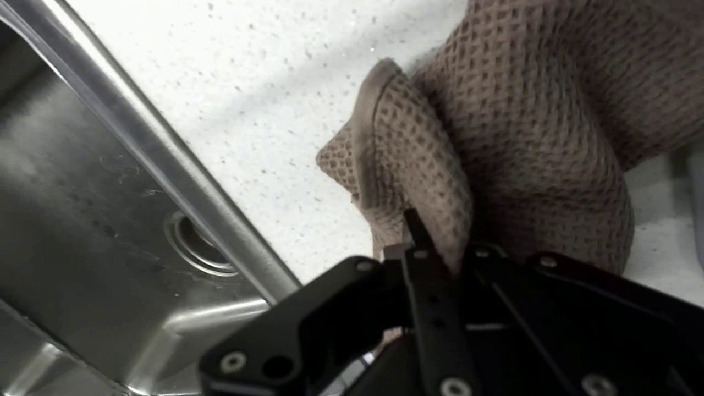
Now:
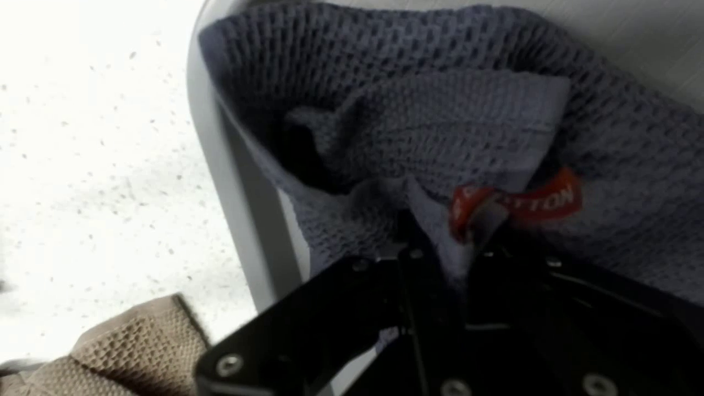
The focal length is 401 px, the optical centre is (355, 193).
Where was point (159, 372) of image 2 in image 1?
out of view
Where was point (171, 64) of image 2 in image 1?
out of view
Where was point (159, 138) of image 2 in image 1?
out of view
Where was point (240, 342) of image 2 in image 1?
on the gripper
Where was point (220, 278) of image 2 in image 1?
out of view
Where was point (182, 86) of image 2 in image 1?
out of view
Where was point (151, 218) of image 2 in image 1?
out of view
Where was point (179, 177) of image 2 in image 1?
out of view
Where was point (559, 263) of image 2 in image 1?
on the gripper
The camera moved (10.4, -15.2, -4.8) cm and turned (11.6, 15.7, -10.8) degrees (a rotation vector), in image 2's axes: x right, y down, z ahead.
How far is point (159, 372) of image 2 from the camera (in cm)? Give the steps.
In image 1: out of view, so can't triangulate
Depth ≈ 22.6 cm
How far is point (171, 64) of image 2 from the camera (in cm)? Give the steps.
In image 1: out of view, so can't triangulate
Depth ≈ 16.5 cm
